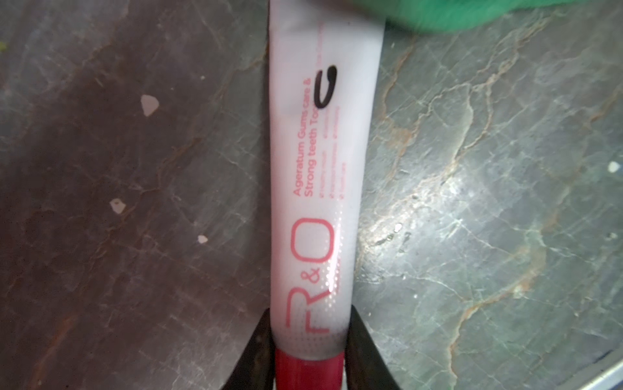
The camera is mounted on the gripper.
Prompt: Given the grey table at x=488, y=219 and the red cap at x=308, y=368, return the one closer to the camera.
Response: the red cap

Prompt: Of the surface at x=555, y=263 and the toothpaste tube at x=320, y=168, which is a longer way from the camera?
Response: the surface at x=555, y=263

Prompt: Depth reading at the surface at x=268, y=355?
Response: 7.5cm

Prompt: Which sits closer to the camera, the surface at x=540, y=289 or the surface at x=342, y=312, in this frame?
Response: the surface at x=342, y=312

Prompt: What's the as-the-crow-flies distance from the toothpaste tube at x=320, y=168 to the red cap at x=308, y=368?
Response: 6.3cm

